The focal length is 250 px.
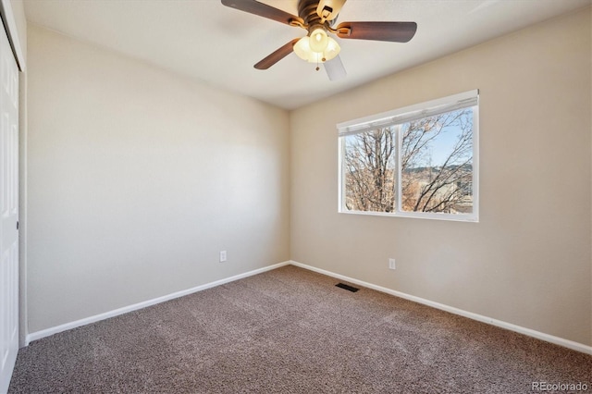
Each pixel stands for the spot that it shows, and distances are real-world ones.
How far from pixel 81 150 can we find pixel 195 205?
3.66 feet

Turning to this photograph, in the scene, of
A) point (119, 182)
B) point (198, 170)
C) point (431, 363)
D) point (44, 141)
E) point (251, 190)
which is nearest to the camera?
point (431, 363)

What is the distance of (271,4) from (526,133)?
85.3 inches

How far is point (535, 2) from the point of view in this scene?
1.73m

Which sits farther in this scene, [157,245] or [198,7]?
[157,245]

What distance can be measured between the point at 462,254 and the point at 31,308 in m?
3.60

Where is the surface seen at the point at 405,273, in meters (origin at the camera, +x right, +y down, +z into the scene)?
(1.17, 0.81, 2.71)

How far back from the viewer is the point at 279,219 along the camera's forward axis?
12.6 ft

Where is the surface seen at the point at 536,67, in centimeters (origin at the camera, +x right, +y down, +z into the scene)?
(186, -100, 196)

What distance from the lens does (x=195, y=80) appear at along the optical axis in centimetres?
287

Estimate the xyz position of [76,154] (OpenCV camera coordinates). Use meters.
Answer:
(-1.85, -0.35, 2.13)

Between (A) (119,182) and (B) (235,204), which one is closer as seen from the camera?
(A) (119,182)

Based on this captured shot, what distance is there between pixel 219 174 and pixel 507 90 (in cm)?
293

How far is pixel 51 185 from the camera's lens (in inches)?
79.7

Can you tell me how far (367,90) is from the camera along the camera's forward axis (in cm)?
300

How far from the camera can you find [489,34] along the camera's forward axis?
2.08 m

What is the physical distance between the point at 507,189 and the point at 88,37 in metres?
3.70

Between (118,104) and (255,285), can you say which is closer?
(118,104)

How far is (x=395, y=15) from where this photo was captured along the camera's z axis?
6.08 ft

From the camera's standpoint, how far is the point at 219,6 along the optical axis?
5.76 feet

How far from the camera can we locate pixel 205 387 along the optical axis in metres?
1.48

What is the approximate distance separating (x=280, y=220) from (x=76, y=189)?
94.5 inches

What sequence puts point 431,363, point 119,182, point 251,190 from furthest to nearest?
point 251,190
point 119,182
point 431,363
